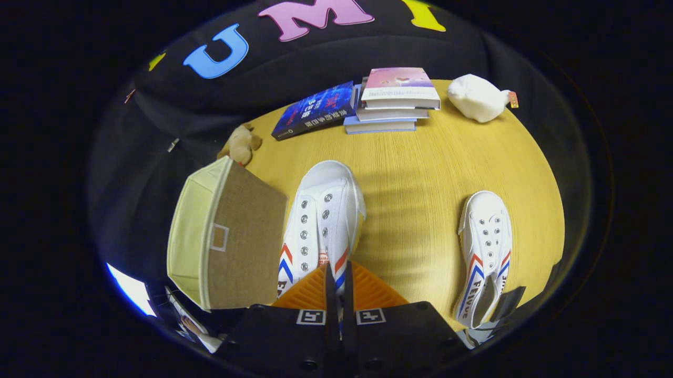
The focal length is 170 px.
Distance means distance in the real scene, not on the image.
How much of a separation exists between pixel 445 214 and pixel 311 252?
216 mm

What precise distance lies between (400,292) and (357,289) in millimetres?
163

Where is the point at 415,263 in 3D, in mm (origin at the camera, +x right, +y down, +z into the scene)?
(109, 115, 220)

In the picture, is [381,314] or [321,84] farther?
[321,84]

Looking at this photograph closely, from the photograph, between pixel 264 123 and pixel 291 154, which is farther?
pixel 264 123

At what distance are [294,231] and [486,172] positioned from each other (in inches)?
13.37

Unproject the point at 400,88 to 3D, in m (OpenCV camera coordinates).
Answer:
(0.128, -0.266, 0.289)

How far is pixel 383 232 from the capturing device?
262 millimetres

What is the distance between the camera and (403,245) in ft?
0.791

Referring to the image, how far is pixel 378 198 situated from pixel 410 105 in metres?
0.227

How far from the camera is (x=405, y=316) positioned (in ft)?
0.188

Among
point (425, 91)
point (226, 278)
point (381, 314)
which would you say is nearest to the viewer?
point (381, 314)

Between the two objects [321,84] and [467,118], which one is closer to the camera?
[467,118]

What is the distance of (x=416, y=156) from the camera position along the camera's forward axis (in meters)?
0.307

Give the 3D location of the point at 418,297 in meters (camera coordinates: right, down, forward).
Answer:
(0.113, 0.170, 0.191)

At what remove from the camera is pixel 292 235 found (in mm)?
153

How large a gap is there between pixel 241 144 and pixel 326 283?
0.578 meters

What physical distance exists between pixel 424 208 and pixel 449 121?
272 millimetres

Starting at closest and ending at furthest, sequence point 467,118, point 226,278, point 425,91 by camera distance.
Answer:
point 226,278, point 425,91, point 467,118

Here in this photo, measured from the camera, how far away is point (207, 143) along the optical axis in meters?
0.864

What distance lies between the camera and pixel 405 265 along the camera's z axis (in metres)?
0.224

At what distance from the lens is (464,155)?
0.269 m

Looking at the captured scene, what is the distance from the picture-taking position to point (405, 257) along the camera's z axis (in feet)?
0.756
